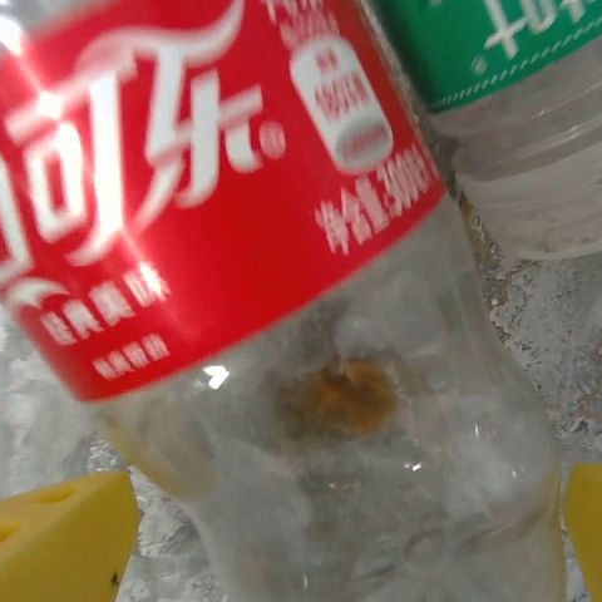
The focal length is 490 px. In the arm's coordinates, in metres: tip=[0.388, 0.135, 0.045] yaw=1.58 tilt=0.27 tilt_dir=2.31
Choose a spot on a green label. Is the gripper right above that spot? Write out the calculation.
Green label: at (462, 49)
Where the gripper would land: (323, 418)
Error right in the picture ≈ 0.014 m
Error up in the picture ≈ 0.074 m
Picture right, in the arm's axes = (cos(yaw), sin(yaw)) = (cos(1.58), sin(1.58)) = (-0.009, 1.000)
Picture up, in the arm's axes = (-sin(yaw), cos(yaw)) = (-1.000, -0.009)
Move = error right × picture right + error up × picture up = 0.014 × (-0.009, 1.000) + 0.074 × (-1.000, -0.009) = (-0.074, 0.013) m
Target = tip + move = (0.388, 0.135) + (-0.074, 0.013) = (0.314, 0.148) m
Length of the move = √((-0.074)² + 0.013²) = 0.075 m
Lined up (within 0.02 m)? 0.075 ≥ 0.02, so no
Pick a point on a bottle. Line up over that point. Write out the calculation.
Bottle: at (356, 373)
Where the gripper would land: (323, 418)
Error right in the picture ≈ 0.008 m
Error up in the picture ≈ 0.011 m
Picture right, in the arm's axes = (cos(yaw), sin(yaw)) = (cos(1.58), sin(1.58)) = (-0.009, 1.000)
Picture up, in the arm's axes = (-sin(yaw), cos(yaw)) = (-1.000, -0.009)
Move = error right × picture right + error up × picture up = 0.008 × (-0.009, 1.000) + 0.011 × (-1.000, -0.009) = (-0.011, 0.008) m
Target = tip + move = (0.388, 0.135) + (-0.011, 0.008) = (0.377, 0.143) m
Length of the move = √((-0.011)² + 0.008²) = 0.014 m
Lined up to begin with (within 0.02 m)? 0.014 < 0.02, so yes
